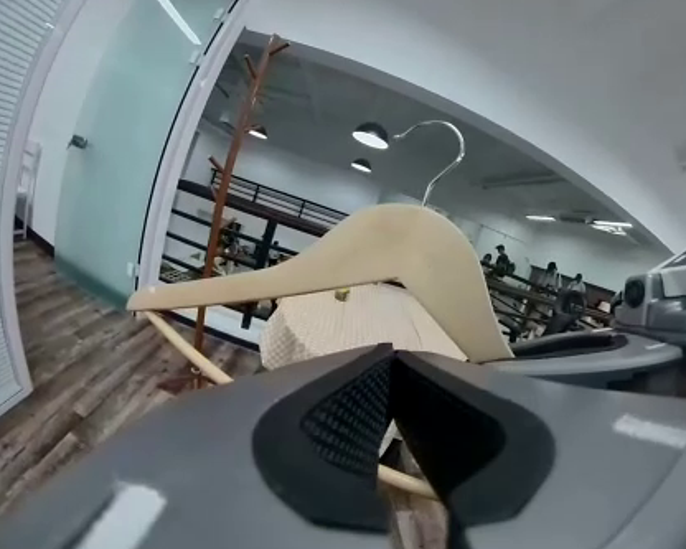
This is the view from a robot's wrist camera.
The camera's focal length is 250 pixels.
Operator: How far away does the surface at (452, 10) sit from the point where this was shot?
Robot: 120.0cm
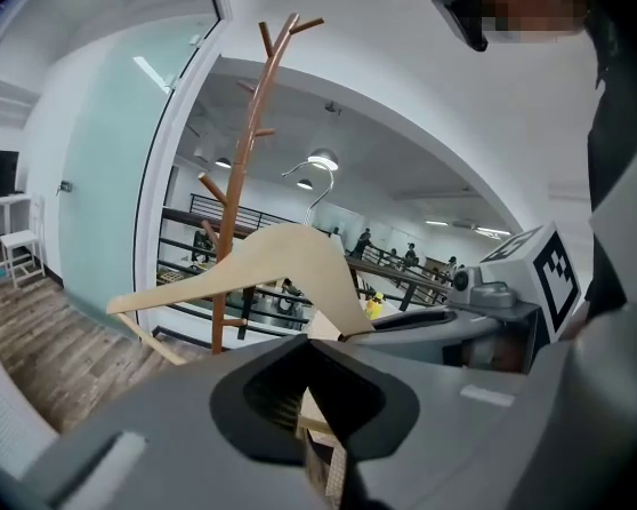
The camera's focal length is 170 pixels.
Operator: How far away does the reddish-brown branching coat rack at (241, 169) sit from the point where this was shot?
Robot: 34.9cm
